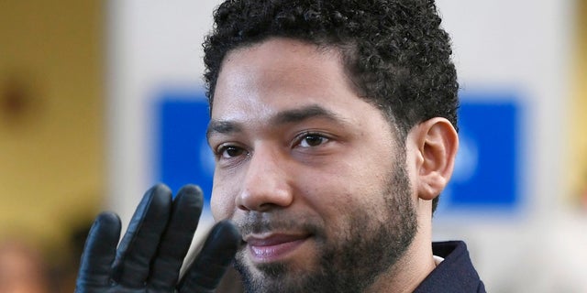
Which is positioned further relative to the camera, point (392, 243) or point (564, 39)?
point (564, 39)

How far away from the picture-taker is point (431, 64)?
462cm

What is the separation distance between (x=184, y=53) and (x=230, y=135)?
825cm

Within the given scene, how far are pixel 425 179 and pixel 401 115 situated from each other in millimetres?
163

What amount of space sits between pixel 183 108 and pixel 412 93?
792 cm

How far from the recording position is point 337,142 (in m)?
4.32

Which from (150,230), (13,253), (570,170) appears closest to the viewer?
(150,230)

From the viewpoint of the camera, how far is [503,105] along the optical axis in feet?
41.4

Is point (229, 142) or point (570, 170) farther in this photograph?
point (570, 170)

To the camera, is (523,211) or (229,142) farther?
(523,211)

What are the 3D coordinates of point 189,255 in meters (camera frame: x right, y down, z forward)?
(-0.32, 0.33, 6.73)

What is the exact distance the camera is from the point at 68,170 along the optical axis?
17.5 m

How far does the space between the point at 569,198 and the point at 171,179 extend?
4046 mm

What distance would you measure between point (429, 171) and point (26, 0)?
12942mm

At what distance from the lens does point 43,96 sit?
1742cm

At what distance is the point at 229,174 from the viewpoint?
4.49 meters

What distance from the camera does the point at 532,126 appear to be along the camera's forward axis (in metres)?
12.5

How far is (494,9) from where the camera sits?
13008 millimetres

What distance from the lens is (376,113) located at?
4410 millimetres

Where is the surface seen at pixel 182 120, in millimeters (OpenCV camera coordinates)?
(-624, -146, 12312)

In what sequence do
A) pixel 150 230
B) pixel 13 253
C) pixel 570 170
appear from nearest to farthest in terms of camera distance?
pixel 150 230
pixel 13 253
pixel 570 170

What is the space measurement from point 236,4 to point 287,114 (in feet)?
1.54

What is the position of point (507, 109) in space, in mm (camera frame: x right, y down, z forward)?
(1227, -213, 12602)
